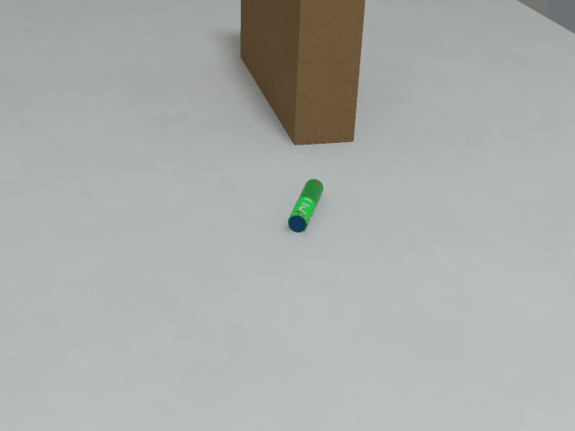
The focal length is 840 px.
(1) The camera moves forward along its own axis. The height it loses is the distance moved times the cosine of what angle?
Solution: Approx. 62°
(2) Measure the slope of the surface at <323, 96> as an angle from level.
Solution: Approx. 90°
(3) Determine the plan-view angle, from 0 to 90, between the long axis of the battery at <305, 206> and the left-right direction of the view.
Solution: Approx. 77°
